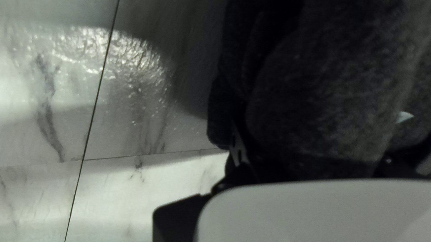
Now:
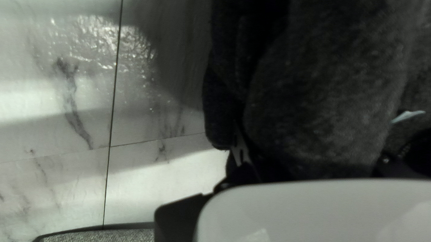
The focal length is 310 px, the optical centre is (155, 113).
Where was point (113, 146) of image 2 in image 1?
[87, 159]
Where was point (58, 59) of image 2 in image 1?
[38, 56]
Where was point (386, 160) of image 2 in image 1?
on the gripper
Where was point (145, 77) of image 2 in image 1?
[131, 86]
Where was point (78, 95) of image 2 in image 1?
[56, 100]
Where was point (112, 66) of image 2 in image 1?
[98, 71]
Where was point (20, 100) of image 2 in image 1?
out of view
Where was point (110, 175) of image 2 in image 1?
[79, 191]
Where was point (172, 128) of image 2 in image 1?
[152, 144]
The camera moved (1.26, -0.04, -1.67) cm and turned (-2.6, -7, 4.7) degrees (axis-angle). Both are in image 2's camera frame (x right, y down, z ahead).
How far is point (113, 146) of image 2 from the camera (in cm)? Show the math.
Same point in image 1: (87, 159)
Lens distortion: small
With the camera's turn undone = (87, 159) rotated by (2.6, 7, -4.7) degrees = (129, 148)
Parallax in x = 129 − 113 = 16 px
Pixels from centre = 129 − 155 = -26 px
Depth = (focal length × move right − pixels from centre × move ahead) / parallax = (310 × 1.26 − (-26) × (-1.67)) / 16 = (390.6 − 43.42) / 16 = 347.18 / 16 = 21.7 cm
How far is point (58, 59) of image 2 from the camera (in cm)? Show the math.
Same point in image 1: (38, 56)
Lens distortion: small
With the camera's turn undone = (38, 56) rotated by (2.6, 7, -4.7) degrees = (74, 52)
Parallax in x = 74 − 58 = 16 px
Pixels from centre = 74 − 155 = -81 px
Depth = (focal length × move right − pixels from centre × move ahead) / parallax = (310 × 1.26 − (-81) × (-1.67)) / 16 = (390.6 − 135.27) / 16 = 255.33 / 16 = 16.0 cm
